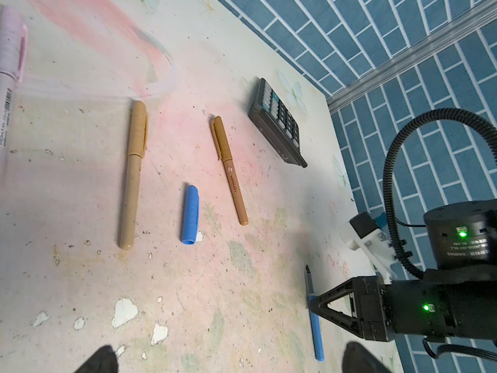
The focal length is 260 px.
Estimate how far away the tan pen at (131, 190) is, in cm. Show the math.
Physical size ≈ 13.9 cm
Opposite edges: (126, 249), (141, 101)
Apparent size = √((141 − 126)² + (249 − 101)²) = 149 px
Distance from the camera = focal length × physical size ÷ apparent size = 260 × 13.9 ÷ 149 = 24.3 cm
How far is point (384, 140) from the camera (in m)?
0.707
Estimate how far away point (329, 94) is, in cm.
77.6
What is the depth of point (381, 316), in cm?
27.7
